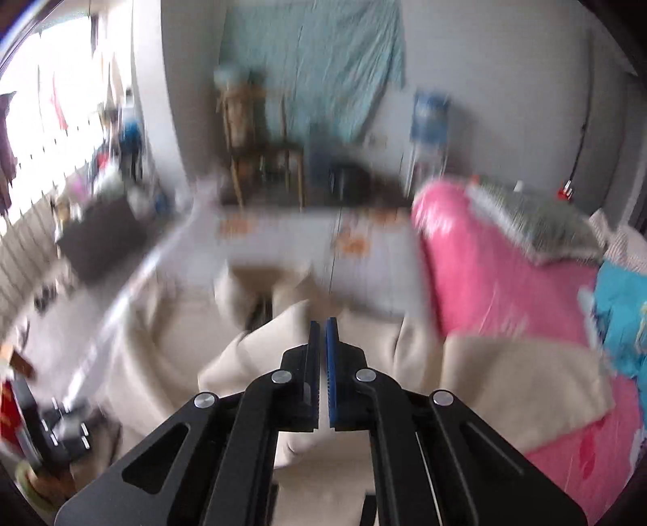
(1) Let me know how far beyond the spot at pixel (503, 301) the spot at pixel (370, 254) sits along the viewing direction.
Solution: approx. 146 mm
(2) From this vantage point, how far off is the pink quilt at (504, 291)?
Solution: approx. 332 mm
(3) depth from camera for the sweatshirt at (258, 351)
Solution: approx. 258 mm
(4) From this vantage point, how far off is the spot at pixel (234, 444)?
Solution: approx. 48 mm
